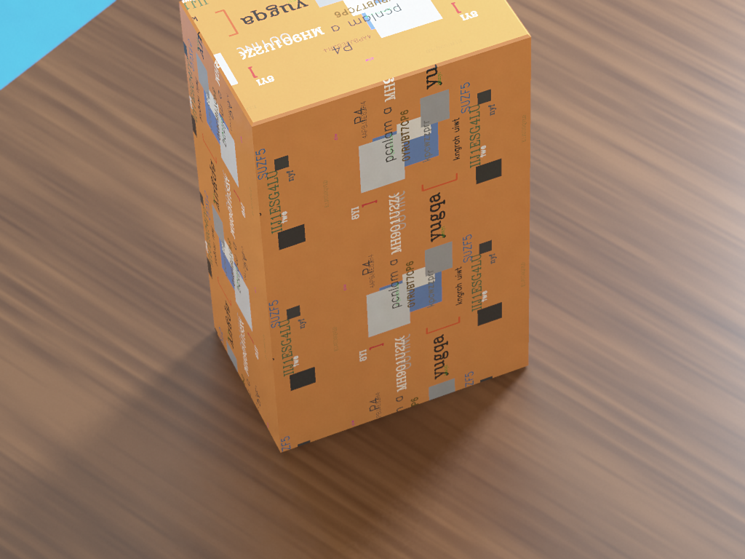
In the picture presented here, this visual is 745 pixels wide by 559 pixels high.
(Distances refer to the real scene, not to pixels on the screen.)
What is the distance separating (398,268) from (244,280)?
0.05 m

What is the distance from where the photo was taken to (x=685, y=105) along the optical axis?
112.3 cm

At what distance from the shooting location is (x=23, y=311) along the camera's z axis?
106.2cm

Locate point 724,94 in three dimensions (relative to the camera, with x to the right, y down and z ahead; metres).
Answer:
(0.135, -0.071, 1.126)

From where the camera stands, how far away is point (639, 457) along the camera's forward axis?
100.7 centimetres

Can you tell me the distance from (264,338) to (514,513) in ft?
0.34

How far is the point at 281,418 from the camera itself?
1.00m

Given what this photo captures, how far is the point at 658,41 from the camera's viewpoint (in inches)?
45.18

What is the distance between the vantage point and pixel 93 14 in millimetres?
2394

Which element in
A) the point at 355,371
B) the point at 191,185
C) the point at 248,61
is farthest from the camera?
the point at 191,185

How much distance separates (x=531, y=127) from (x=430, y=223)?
0.543 ft

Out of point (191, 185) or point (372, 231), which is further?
point (191, 185)

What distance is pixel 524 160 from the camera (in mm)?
960

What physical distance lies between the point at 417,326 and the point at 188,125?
0.17 m

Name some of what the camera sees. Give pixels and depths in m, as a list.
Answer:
- box (362, 199): 0.941 m

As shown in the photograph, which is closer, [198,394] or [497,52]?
[497,52]

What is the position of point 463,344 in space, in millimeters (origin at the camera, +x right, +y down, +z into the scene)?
(31, 22, 1013)

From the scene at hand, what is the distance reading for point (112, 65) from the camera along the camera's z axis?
1.15 metres
